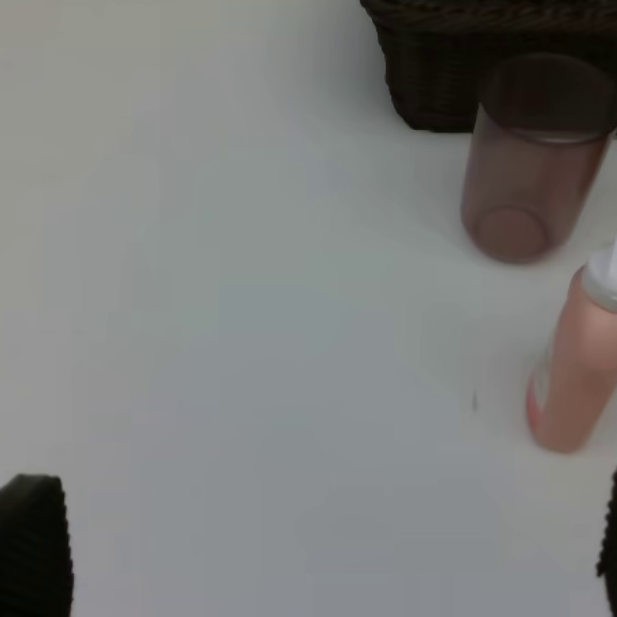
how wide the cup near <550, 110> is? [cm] 6.5 cm
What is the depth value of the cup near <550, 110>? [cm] 40.1 cm
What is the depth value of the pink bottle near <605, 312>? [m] 0.331 m
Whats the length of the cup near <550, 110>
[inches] 4.4 in
